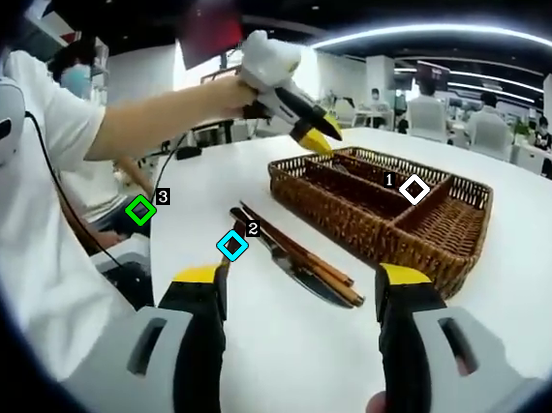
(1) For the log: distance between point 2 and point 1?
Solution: 28.4 cm
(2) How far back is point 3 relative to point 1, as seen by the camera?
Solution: 51.3 cm
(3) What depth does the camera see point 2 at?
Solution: 25.2 cm
